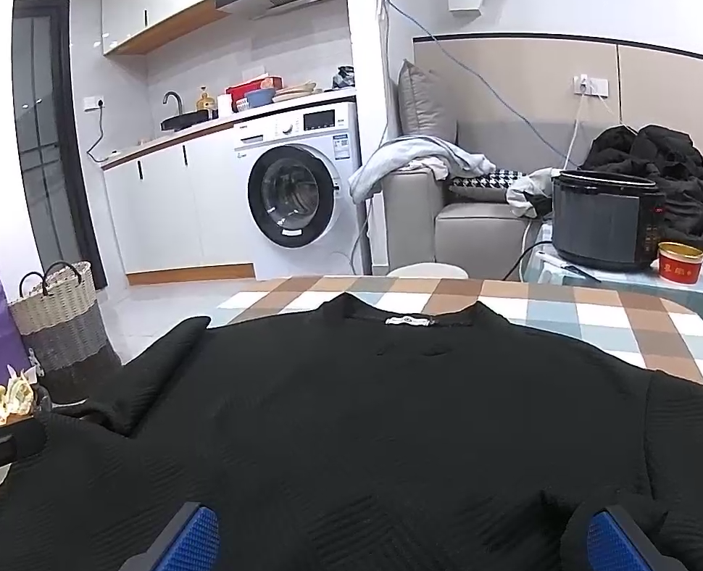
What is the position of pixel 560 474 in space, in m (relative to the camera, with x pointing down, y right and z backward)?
(0.125, 0.143, -0.260)

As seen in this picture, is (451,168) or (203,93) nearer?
(451,168)

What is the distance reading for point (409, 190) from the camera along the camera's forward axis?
5.806 ft

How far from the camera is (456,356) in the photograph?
1.461 ft

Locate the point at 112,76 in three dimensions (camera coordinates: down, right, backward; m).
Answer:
(-1.676, -1.802, -2.766)

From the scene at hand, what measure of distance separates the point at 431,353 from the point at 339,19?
8.963ft

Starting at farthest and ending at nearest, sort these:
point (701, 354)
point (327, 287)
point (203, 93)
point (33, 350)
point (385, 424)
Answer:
point (203, 93)
point (33, 350)
point (327, 287)
point (701, 354)
point (385, 424)

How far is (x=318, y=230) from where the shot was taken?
216.9cm

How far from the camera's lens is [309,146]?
2.113m

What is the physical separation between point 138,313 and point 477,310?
7.961 ft

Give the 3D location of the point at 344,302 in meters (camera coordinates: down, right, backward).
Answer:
(0.022, -0.009, -0.586)

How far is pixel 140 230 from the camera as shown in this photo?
292.5cm

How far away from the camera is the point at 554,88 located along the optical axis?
222.1cm

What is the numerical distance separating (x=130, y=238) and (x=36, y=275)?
4.309 ft

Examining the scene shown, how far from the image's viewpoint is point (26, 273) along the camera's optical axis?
5.618ft

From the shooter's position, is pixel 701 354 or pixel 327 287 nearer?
pixel 701 354

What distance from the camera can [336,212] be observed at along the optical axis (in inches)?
85.83

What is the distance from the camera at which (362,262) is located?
224.3 centimetres

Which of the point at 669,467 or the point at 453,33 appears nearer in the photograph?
the point at 669,467

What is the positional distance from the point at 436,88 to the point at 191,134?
4.663 feet

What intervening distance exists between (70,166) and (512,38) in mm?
2949

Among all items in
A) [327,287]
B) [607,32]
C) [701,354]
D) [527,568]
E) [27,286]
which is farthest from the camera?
[607,32]

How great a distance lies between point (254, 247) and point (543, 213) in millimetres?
1544
